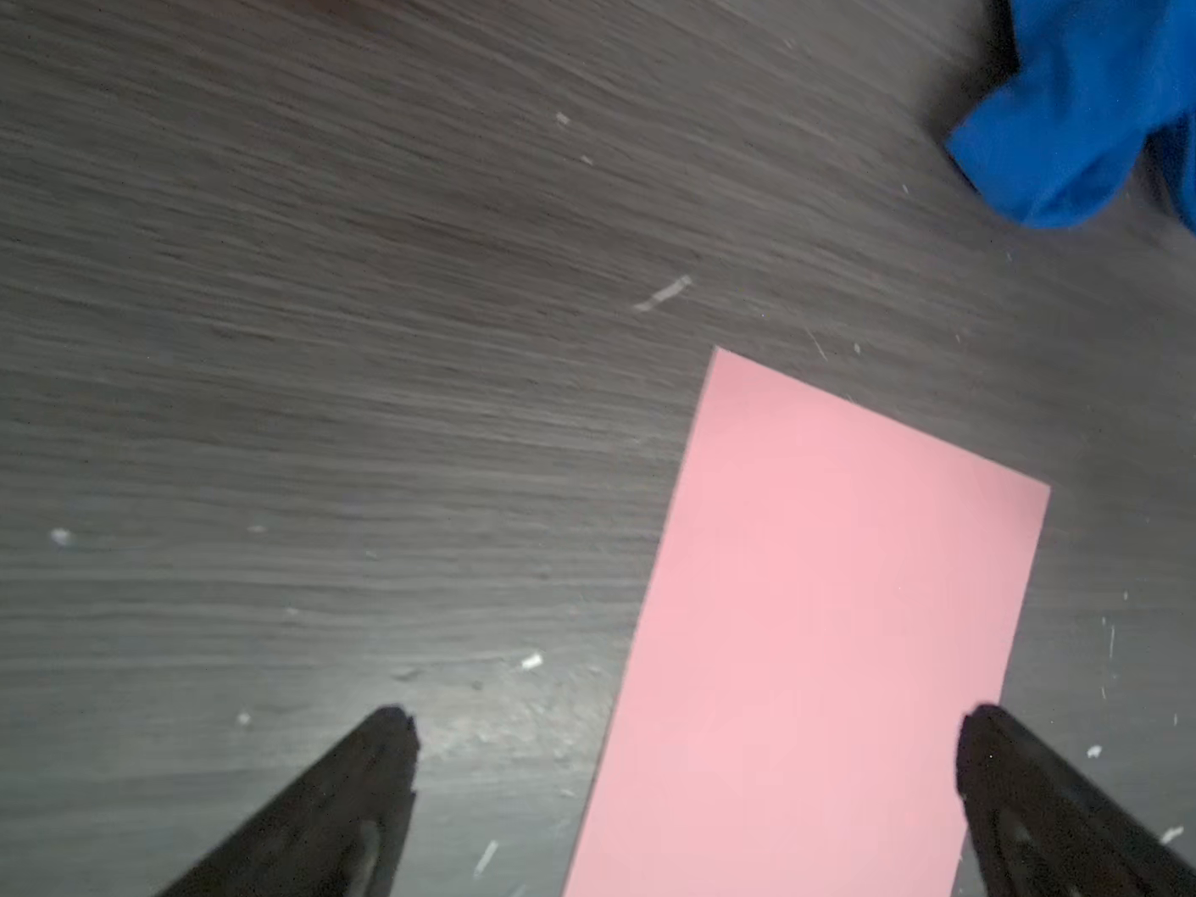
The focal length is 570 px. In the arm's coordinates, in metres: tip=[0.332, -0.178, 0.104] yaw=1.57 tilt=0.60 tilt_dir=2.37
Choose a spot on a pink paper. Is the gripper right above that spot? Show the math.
Pink paper: at (827, 624)
Going straight down, the gripper lands at: (545, 580)
Offset right in the picture ≈ 0.111 m
Offset up in the picture ≈ -0.032 m
Picture right, in the arm's axes = (cos(yaw), sin(yaw)) = (cos(1.57), sin(1.57)) = (0.001, 1.000)
Picture up, in the arm's axes = (-sin(yaw), cos(yaw)) = (-1.000, 0.001)
Move = offset right × picture right + offset up × picture up = 0.111 × (0.001, 1.000) + (-0.032) × (-1.000, 0.001) = (0.032, 0.111) m
New position = tip + move = (0.332, -0.178) + (0.032, 0.111) = (0.364, -0.067) m
Length of the move = √(0.032² + 0.111²) = 0.116 m
Lined up (within 0.02 m)? 0.116 ≥ 0.02, so no
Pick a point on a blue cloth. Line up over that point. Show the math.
Blue cloth: at (1183, 52)
Going straight down, the gripper lands at: (545, 580)
Offset right in the picture ≈ 0.209 m
Offset up in the picture ≈ 0.166 m
Picture right, in the arm's axes = (cos(yaw), sin(yaw)) = (cos(1.57), sin(1.57)) = (0.001, 1.000)
Picture up, in the arm's axes = (-sin(yaw), cos(yaw)) = (-1.000, 0.001)
Move = offset right × picture right + offset up × picture up = 0.209 × (0.001, 1.000) + 0.166 × (-1.000, 0.001) = (-0.166, 0.209) m
New position = tip + move = (0.332, -0.178) + (-0.166, 0.209) = (0.166, 0.031) m
Length of the move = √((-0.166)² + 0.209²) = 0.267 m
Lined up before the move (within 0.02 m)? 0.267 ≥ 0.02, so no
